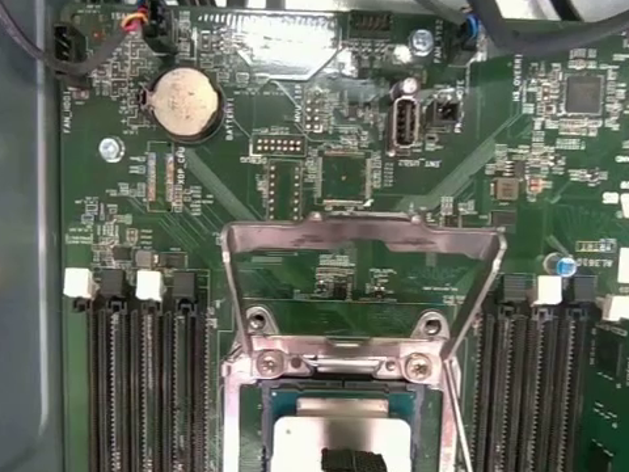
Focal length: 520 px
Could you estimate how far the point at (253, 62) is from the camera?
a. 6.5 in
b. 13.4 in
a. 6.5 in
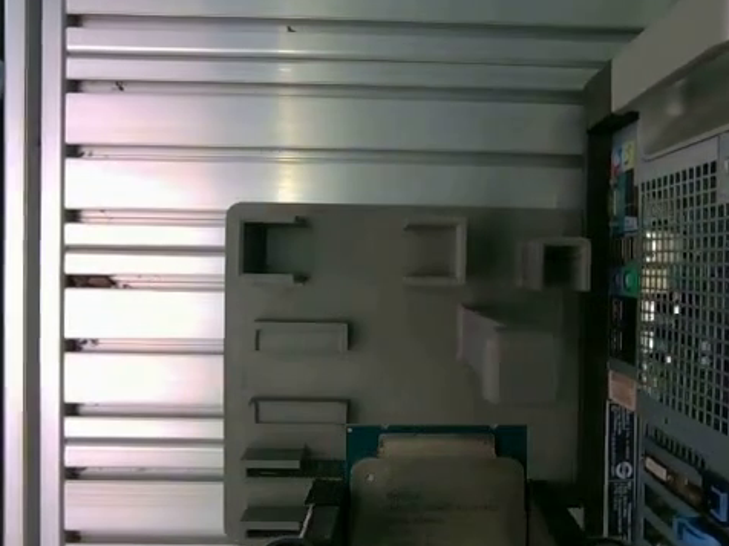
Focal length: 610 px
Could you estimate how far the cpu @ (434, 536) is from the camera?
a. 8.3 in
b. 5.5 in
b. 5.5 in
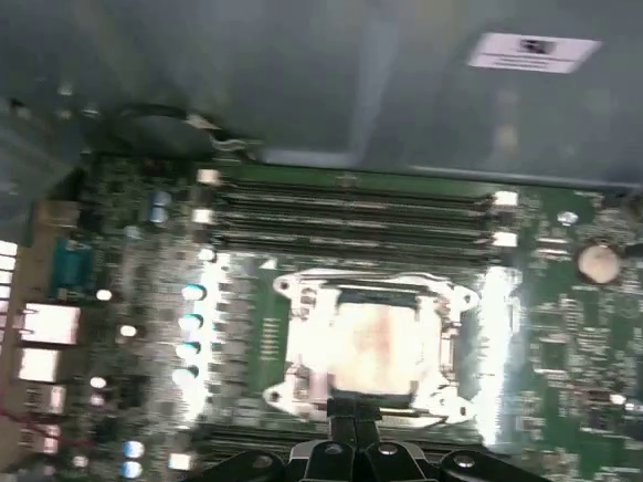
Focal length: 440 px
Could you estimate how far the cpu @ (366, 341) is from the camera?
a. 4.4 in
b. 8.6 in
b. 8.6 in
